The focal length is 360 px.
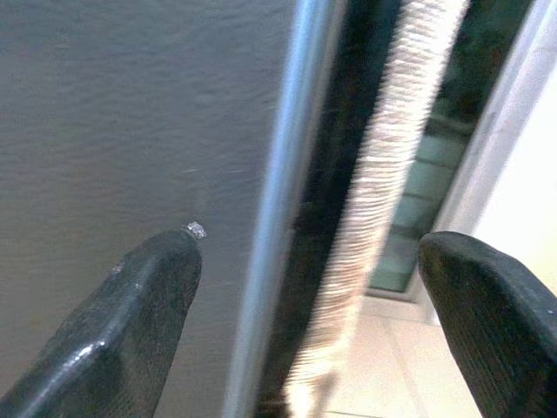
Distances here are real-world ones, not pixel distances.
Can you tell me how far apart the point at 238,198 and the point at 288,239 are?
0.022 metres

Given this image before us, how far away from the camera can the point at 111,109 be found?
0.097m

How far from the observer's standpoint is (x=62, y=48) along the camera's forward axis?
89 mm

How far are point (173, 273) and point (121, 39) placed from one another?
2.38 inches

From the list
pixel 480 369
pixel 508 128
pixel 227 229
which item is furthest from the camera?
pixel 508 128

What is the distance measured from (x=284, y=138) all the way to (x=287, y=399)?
105mm

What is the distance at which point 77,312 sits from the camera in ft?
0.203

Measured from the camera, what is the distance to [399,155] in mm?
107

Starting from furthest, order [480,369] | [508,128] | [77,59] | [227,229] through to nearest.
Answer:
[508,128]
[227,229]
[77,59]
[480,369]

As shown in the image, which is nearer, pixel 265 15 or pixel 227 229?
pixel 265 15

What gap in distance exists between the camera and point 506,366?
6.3 centimetres

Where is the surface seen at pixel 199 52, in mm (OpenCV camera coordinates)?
(-21, -41, 93)

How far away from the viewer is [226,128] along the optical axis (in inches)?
4.03

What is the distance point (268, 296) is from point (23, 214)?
8.2cm

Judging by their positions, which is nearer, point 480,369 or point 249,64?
point 480,369

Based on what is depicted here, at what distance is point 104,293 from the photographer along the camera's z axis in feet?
0.212

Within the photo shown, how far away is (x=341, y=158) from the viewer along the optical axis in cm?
10.5

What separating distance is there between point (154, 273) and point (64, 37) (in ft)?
0.213

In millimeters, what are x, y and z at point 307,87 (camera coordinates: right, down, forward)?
(8, -34, 98)

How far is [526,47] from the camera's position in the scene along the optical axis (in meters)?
1.095

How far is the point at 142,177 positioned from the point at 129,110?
19mm

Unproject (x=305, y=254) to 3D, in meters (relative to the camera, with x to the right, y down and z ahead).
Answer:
(0.009, 0.015, 0.119)
